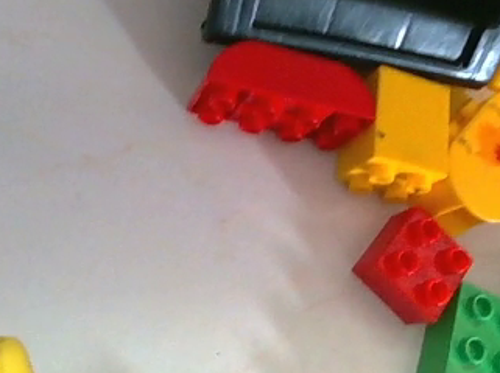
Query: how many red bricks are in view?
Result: Two red bricks
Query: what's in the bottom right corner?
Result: It's a green toy brick with round studs.
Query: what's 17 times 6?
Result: 102
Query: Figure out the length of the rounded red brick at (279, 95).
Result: approx. 6.3 cm
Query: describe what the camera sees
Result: Colorful toy building bricks lie on a pale surface, with a black plastic object along the top edge.
